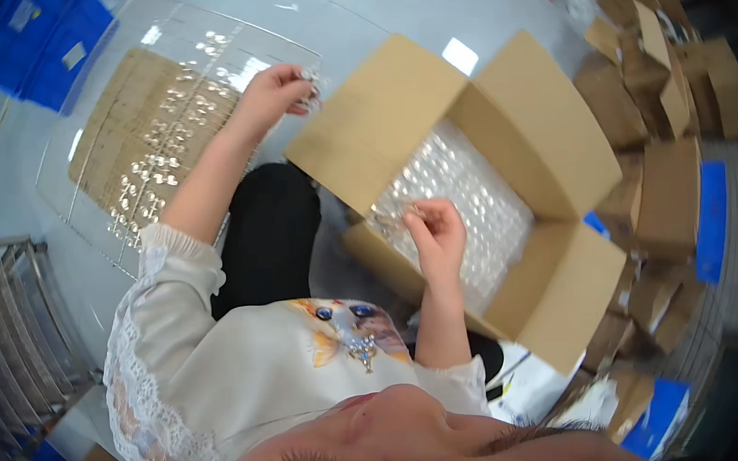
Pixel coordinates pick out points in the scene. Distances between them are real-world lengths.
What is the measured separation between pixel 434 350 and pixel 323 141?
1.157 feet

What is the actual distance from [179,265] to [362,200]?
0.271 m

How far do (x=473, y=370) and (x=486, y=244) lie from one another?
13.36 inches

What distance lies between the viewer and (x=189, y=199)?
11.32 inches

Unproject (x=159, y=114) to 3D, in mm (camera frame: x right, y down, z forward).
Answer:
(-399, -218, 399)

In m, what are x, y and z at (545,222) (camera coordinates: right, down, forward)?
(0.460, -0.015, 0.637)

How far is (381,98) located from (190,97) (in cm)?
35.9

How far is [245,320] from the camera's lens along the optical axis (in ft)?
0.860

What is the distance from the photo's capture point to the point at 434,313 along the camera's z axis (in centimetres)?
35.6

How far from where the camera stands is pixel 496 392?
27.30 inches

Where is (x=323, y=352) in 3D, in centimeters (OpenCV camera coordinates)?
(-4.7, 13.1, 28.3)

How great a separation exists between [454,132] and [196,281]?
1.933ft

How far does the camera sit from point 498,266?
2.165 ft

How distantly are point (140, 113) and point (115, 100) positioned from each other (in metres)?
0.088

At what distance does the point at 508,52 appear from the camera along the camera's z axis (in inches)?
15.13

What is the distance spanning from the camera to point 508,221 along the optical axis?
0.658 meters

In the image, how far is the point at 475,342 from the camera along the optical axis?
60.4cm

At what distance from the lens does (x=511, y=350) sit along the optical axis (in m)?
0.679
